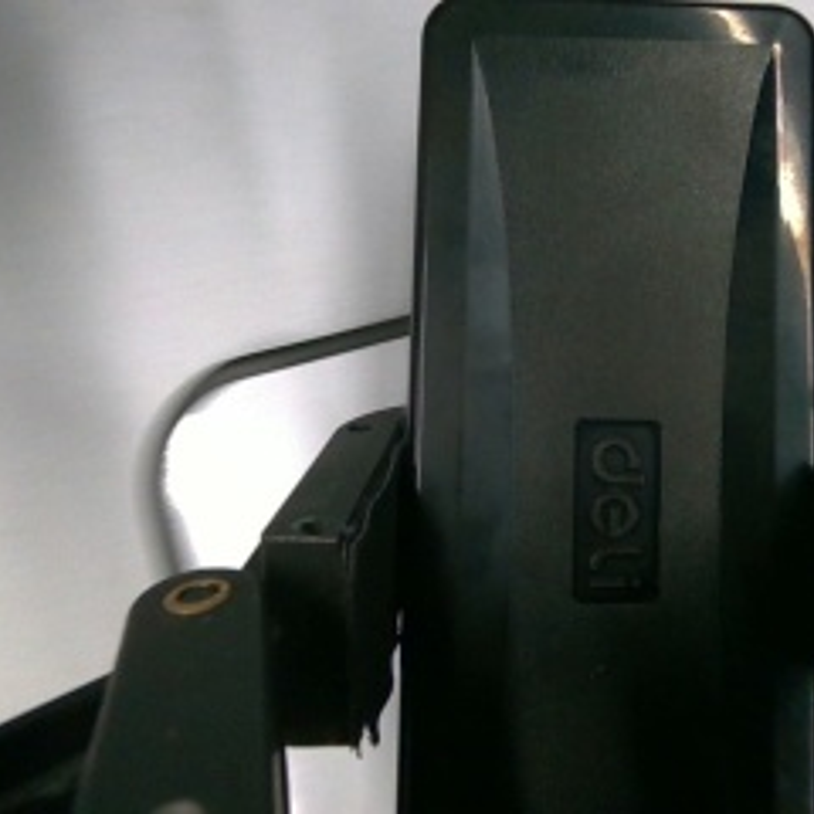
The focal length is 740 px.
1. Please, the length of the small logo in centimetres? Leave out the unit.
1.8
